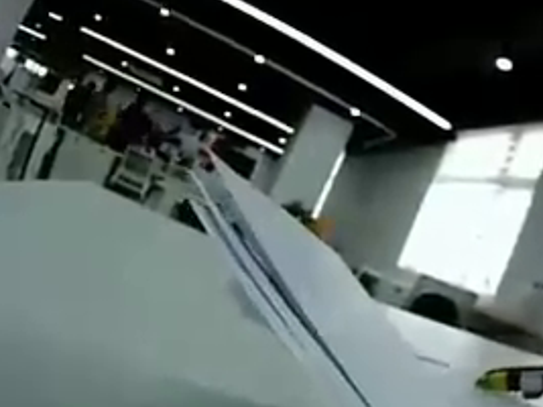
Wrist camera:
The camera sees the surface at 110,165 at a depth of 396.9 cm.
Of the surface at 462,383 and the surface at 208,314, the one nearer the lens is the surface at 208,314.
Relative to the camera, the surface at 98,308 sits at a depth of 33.7 cm.
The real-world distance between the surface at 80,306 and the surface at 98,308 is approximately 2.0 cm.
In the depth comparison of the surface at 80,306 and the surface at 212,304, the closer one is the surface at 80,306.
